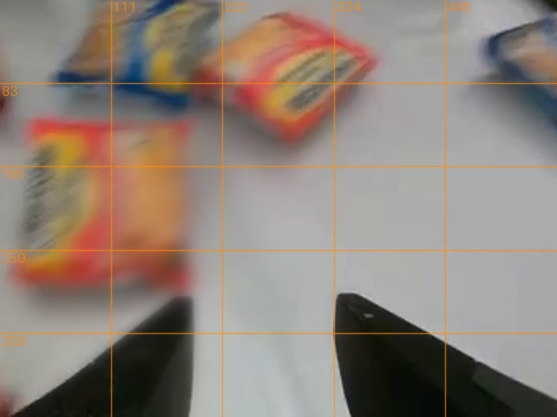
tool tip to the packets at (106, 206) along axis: 241 millimeters
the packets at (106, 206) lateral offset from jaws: left: 81 millimeters
